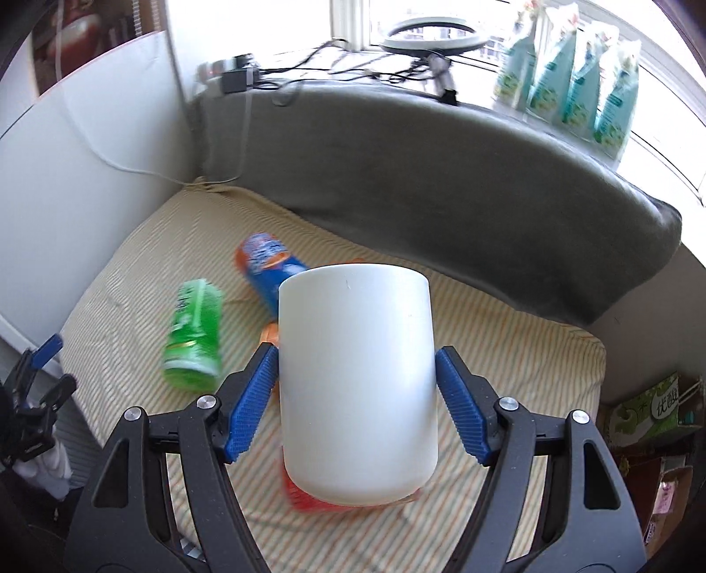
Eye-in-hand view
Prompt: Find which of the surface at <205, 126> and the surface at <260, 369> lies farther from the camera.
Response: surface at <205, 126>

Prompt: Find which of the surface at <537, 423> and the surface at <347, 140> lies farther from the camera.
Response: surface at <347, 140>

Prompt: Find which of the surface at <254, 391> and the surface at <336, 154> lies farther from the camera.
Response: surface at <336, 154>

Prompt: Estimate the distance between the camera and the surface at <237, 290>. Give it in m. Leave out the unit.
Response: 0.336

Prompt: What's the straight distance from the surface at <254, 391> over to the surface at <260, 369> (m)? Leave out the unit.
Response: 0.010

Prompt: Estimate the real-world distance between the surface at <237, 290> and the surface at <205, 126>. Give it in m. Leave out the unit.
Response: 0.364

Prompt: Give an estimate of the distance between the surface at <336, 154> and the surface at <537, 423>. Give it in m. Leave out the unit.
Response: 0.363

